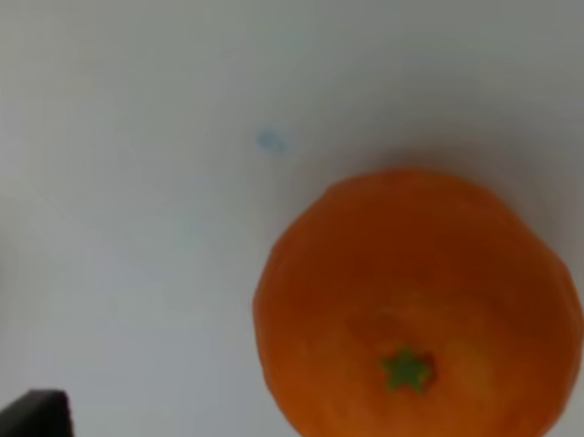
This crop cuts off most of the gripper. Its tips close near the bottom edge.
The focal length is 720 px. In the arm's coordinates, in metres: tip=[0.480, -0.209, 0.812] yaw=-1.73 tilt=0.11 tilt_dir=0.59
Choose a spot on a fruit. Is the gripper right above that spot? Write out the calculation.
Fruit: at (419, 321)
Going straight down, the gripper lands at: (355, 359)
Error right in the image ≈ 0.012 m
Error up in the image ≈ 0.008 m
Image right, in the arm's axes = (cos(yaw), sin(yaw)) = (cos(-1.73), sin(-1.73)) = (-0.159, -0.987)
Image up, in the arm's axes = (-sin(yaw), cos(yaw)) = (0.987, -0.159)
Move = error right × image right + error up × image up = 0.012 × (-0.159, -0.987) + 0.008 × (0.987, -0.159) = (0.006, -0.013) m
New position = tip + move = (0.480, -0.209) + (0.006, -0.013) = (0.486, -0.222) m
Length of the move = √(0.006² + (-0.013)²) = 0.014 m
Lined up (within 0.02 m)? 0.014 < 0.02, so yes
